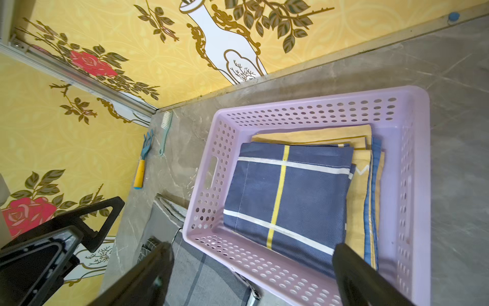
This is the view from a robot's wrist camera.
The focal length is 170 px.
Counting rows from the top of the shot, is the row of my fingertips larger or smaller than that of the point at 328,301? smaller
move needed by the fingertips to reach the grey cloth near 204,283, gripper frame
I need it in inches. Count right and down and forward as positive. -3.6, +11.4, +5.5
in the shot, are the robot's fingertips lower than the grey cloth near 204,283 no
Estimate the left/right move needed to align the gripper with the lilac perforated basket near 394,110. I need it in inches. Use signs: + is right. +7.7
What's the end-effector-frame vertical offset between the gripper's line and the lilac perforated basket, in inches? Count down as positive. -1.3
